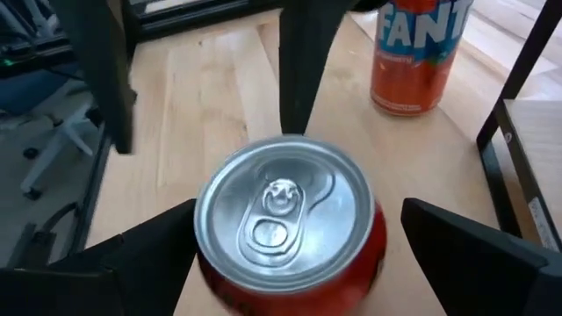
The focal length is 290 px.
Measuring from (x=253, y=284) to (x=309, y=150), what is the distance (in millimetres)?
45

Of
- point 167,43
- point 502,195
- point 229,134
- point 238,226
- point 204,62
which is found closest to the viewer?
point 238,226

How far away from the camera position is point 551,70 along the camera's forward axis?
0.278 m

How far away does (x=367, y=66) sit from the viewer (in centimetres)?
32.7

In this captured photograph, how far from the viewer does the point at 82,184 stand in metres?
0.269

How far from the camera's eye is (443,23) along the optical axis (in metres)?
0.200

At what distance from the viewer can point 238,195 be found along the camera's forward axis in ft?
0.293

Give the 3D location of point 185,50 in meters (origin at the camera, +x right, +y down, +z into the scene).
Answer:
(-0.137, -0.161, 0.420)

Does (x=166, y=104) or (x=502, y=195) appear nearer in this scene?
(x=502, y=195)

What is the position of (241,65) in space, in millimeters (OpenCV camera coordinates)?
(-49, -122, 369)

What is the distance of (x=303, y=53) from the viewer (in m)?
0.103

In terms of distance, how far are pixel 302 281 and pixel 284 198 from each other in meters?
0.024

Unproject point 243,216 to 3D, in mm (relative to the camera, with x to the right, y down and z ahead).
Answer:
(-10, 17, 84)

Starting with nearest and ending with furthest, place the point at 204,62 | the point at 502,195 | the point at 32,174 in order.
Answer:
the point at 502,195
the point at 204,62
the point at 32,174

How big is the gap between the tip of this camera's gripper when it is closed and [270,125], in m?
0.185

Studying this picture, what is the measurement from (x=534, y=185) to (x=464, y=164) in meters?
0.065

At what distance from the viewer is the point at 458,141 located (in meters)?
0.237

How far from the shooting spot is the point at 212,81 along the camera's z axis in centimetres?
35.5

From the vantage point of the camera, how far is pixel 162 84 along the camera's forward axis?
367 millimetres

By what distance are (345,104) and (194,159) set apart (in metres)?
0.159

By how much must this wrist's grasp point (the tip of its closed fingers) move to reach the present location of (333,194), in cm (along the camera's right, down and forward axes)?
(0.6, -0.8, -2.5)

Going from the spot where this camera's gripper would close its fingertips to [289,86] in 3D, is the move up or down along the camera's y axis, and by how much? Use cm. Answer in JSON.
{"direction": "up", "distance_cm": 4.6}

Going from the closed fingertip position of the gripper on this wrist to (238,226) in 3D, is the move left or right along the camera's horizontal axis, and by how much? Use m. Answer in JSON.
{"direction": "left", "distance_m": 0.022}

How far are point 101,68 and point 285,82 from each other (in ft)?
0.206

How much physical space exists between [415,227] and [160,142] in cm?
26.3

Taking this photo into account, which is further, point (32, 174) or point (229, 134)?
point (32, 174)

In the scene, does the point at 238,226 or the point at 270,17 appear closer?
the point at 238,226
